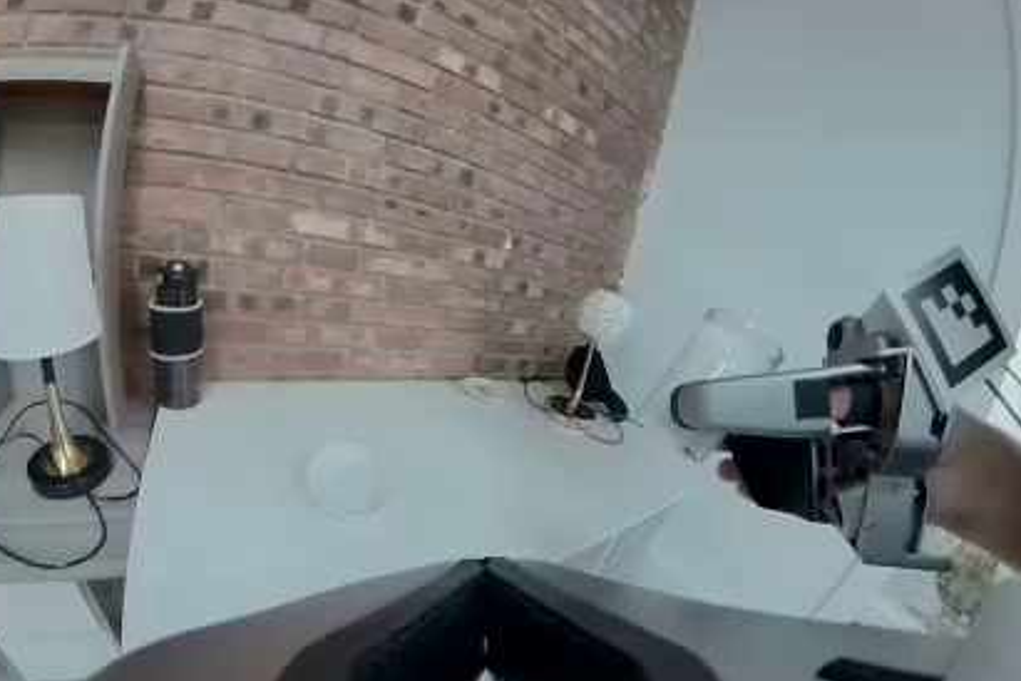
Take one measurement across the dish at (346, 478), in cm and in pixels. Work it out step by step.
Real size ≈ 11.9 cm
Opposite edges: (306, 480), (386, 480)
Apparent size = 386 - 306 = 80 px
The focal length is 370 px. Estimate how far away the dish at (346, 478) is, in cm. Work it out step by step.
Distance from the camera = focal length × real size / apparent size = 370 × 11.9 / 80 = 55.0 cm
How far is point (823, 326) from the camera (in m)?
0.813
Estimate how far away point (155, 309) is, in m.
0.488
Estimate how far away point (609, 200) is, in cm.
109.7
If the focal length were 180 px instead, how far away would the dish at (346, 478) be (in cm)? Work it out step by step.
Distance from the camera = focal length × real size / apparent size = 180 × 11.9 / 80 = 26.8 cm
